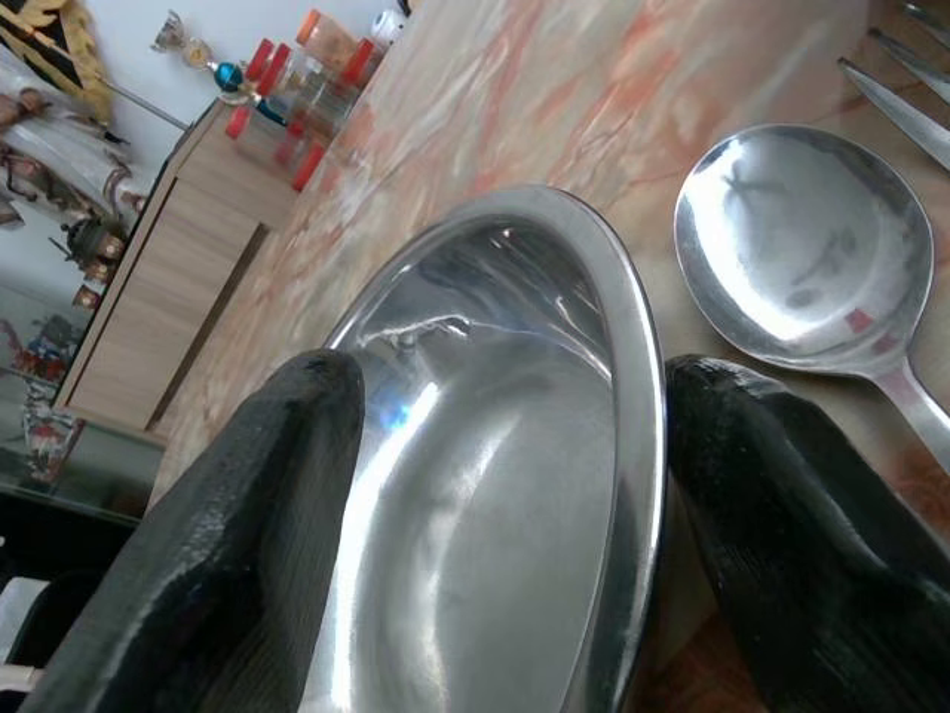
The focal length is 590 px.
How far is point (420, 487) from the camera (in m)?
0.182
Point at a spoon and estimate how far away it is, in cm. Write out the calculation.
Location: (802, 253)
Endpoints: (792, 369), (903, 179)
Span in the image = √((903 − 792)² + (369 − 179)²) = 220 px
Real span ≈ 3.8 cm
Distance = focal length × real span / span in the image = 590 × 3.8 / 220 = 10.2 cm
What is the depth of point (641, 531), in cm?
7.1
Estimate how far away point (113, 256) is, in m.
1.129
